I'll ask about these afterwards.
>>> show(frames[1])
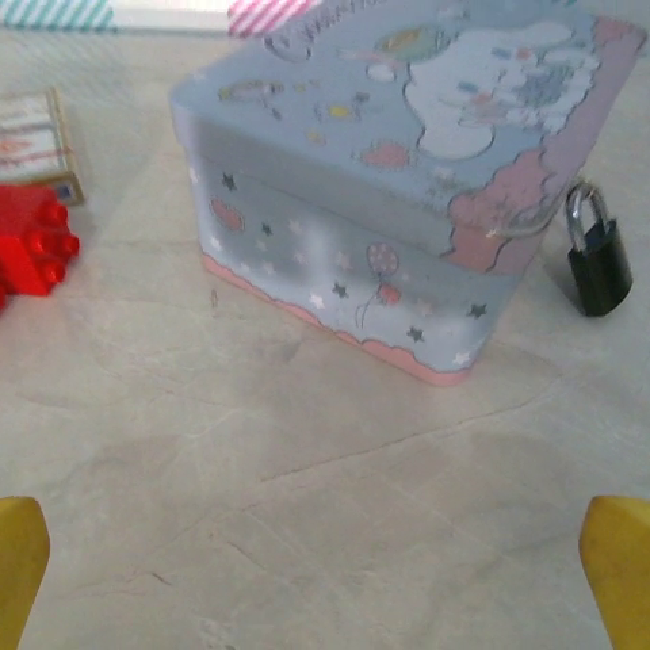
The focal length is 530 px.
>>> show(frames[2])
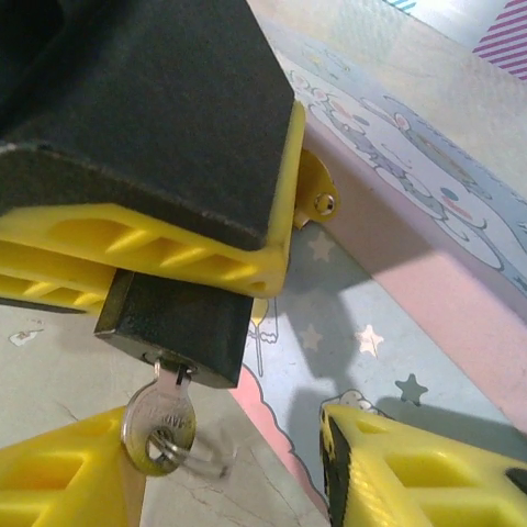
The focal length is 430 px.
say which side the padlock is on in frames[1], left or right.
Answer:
right
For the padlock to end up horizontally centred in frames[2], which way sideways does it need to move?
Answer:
right
